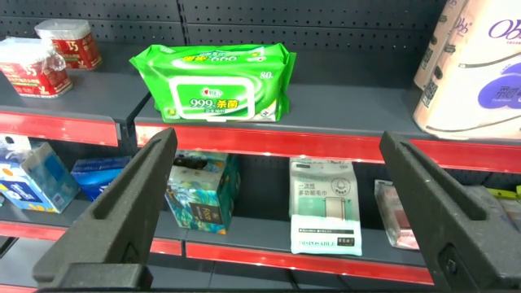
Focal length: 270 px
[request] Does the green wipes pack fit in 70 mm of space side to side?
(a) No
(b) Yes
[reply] a
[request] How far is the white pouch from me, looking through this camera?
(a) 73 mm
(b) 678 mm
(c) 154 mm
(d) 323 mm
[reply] b
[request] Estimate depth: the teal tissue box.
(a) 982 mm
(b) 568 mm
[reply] b
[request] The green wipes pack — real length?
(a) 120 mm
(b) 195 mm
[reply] b
